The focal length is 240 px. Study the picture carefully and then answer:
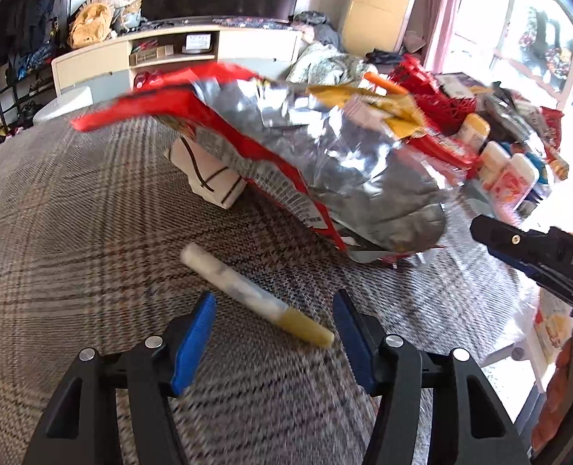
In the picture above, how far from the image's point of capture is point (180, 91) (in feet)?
0.238

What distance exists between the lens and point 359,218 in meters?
0.113

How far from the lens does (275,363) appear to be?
0.376 ft

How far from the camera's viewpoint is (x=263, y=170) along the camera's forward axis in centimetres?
11.9

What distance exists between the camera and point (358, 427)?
0.315ft

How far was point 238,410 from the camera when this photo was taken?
3.73 inches

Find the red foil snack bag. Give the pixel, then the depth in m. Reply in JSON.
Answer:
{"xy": [315, 154], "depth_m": 0.093}

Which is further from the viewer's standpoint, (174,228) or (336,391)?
(174,228)

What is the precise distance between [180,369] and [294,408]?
0.071 meters

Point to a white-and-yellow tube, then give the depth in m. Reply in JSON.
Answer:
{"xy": [256, 297], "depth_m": 0.125}

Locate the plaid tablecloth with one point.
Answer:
[60, 256]

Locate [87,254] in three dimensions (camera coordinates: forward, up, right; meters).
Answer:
(0.127, -0.015, -0.139)

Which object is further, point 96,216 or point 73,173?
point 73,173

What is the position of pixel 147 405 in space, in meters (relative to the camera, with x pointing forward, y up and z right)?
(0.043, -0.045, -0.035)

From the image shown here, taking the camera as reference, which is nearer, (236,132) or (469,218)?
(236,132)

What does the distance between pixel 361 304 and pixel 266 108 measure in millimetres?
126

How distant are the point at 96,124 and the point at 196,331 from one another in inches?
3.70

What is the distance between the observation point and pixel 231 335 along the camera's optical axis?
0.395 ft

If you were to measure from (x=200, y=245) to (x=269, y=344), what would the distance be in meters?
0.077

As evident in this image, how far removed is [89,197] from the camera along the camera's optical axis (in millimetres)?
158
